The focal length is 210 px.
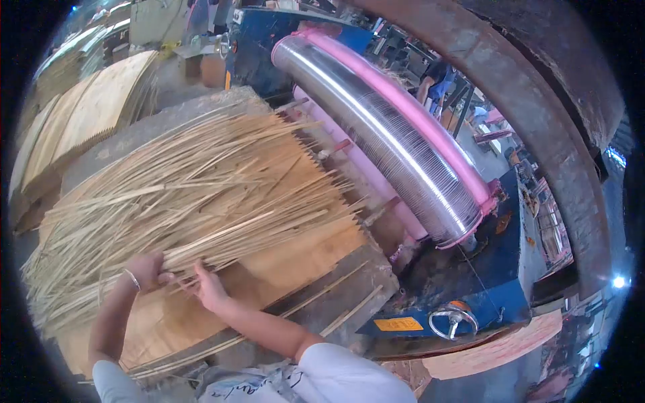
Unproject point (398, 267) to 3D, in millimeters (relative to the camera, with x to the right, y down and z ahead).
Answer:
(445, 394, 1151)

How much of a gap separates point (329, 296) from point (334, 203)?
11.79 inches

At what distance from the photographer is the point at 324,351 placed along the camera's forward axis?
1.025ft

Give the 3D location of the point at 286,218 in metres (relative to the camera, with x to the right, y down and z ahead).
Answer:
(-0.104, 0.045, 0.550)

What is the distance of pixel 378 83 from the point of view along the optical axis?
0.720 m

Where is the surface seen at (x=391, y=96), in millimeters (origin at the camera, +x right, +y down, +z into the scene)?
(260, -411, 699)

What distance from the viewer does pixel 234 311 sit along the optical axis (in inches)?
15.41

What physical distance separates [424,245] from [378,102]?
0.918m

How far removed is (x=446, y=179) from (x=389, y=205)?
0.301m

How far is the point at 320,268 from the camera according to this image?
58.0cm

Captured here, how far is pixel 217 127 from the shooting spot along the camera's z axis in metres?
0.678

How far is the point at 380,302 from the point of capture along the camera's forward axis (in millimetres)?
621

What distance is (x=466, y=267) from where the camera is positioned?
546 mm

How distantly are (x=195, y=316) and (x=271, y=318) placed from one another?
193 millimetres

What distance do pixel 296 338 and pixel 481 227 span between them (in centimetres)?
79.2

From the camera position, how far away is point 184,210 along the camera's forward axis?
48.8cm

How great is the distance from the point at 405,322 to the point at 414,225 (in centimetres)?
49.2

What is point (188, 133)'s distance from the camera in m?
0.635
